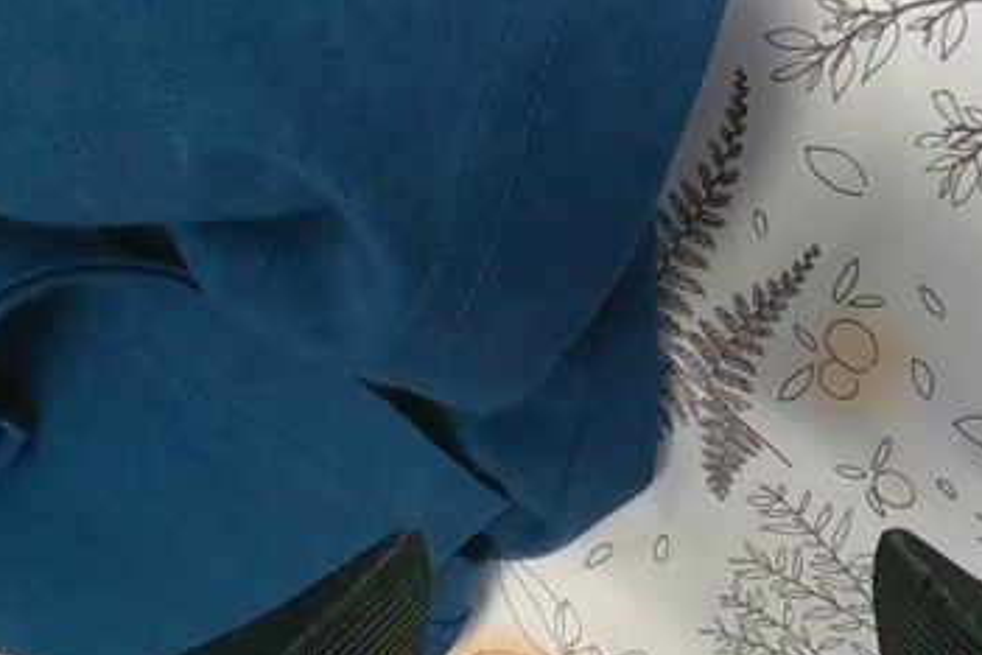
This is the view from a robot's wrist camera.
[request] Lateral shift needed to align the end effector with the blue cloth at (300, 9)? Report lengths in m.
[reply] left: 0.040 m
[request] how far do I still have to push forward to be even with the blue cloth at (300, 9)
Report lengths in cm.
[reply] 3.6 cm
